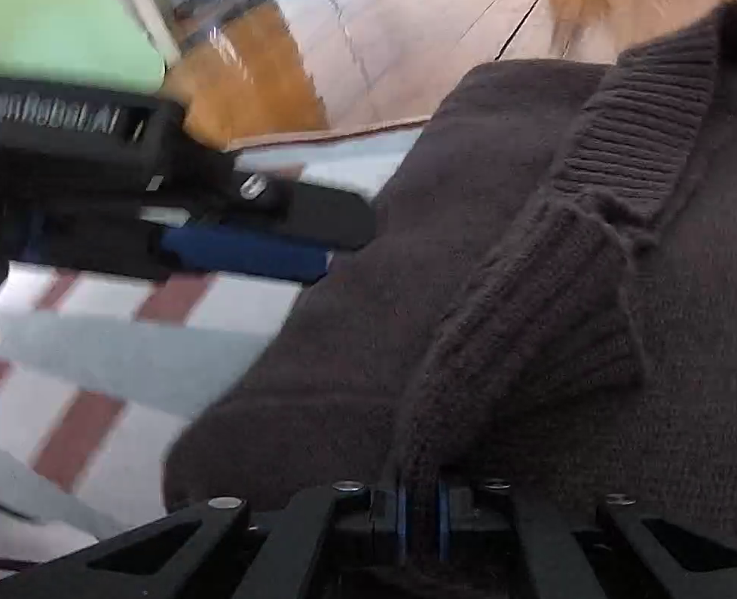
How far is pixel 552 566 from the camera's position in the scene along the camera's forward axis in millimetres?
65

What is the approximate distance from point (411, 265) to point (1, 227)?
0.576 feet

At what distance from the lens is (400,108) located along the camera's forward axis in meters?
0.51

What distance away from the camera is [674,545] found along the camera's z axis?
0.237 ft

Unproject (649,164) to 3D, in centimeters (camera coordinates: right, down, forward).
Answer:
(12.4, -6.2, 22.4)

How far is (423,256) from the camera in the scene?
10.33 inches

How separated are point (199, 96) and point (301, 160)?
17.97 inches

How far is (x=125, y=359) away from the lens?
0.38 m

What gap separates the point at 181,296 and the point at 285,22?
0.86 m

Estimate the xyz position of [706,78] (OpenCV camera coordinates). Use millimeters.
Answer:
(164, -113, 227)

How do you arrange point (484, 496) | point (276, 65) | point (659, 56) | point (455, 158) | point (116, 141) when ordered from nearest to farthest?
point (484, 496), point (116, 141), point (659, 56), point (455, 158), point (276, 65)

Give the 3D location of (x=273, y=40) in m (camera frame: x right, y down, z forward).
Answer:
(-0.179, -0.476, 0.949)

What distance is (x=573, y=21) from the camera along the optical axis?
0.56 metres

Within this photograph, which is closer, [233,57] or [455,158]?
[455,158]

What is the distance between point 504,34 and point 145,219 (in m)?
0.53

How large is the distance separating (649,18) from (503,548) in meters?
0.62

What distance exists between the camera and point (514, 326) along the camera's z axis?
0.14 meters

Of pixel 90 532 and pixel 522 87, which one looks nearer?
pixel 90 532

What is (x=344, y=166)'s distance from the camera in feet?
1.51

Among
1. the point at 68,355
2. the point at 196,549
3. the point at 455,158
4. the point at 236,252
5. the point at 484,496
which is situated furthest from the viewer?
the point at 68,355

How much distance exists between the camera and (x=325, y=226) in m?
0.17

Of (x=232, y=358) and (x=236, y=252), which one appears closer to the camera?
(x=236, y=252)

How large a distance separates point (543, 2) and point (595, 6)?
79 millimetres
